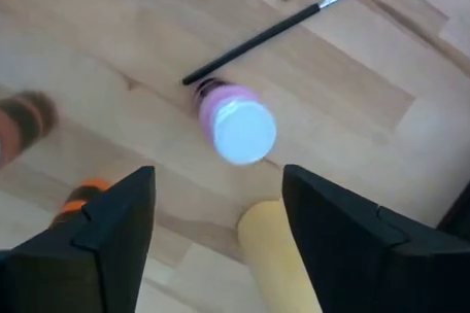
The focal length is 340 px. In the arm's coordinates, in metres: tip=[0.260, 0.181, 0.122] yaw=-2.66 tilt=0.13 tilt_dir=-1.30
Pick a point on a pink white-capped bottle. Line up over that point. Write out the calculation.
Pink white-capped bottle: at (240, 130)
Where the gripper would land: (218, 151)
Gap right in the image ≈ 0.009 m
Gap up in the image ≈ 0.009 m
Image right, in the arm's axes = (cos(yaw), sin(yaw)) = (cos(-2.66), sin(-2.66)) = (-0.886, -0.463)
Image up, in the arm's axes = (-sin(yaw), cos(yaw)) = (0.463, -0.886)
Move = gap right · image right + gap up · image up = 0.009 · (-0.886, -0.463) + 0.009 · (0.463, -0.886) = (-0.004, -0.012) m
Goal = tip + move = (0.260, 0.181) + (-0.004, -0.012) = (0.256, 0.169) m
Length of the move = √((-0.004)² + (-0.012)²) = 0.013 m
Lined up to begin with (within 0.02 m)? 0.013 < 0.02, so yes
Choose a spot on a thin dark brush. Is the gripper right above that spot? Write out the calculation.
Thin dark brush: at (273, 30)
Where the gripper would land: (218, 151)
Gap right in the image ≈ 0.046 m
Gap up in the image ≈ 0.053 m
Image right, in the arm's axes = (cos(yaw), sin(yaw)) = (cos(-2.66), sin(-2.66)) = (-0.886, -0.463)
Image up, in the arm's axes = (-sin(yaw), cos(yaw)) = (0.463, -0.886)
Move = gap right · image right + gap up · image up = 0.046 · (-0.886, -0.463) + 0.053 · (0.463, -0.886) = (-0.016, -0.068) m
Goal = tip + move = (0.260, 0.181) + (-0.016, -0.068) = (0.244, 0.113) m
Length of the move = √((-0.016)² + (-0.068)²) = 0.070 m
Lined up (within 0.02 m)? 0.070 ≥ 0.02, so no
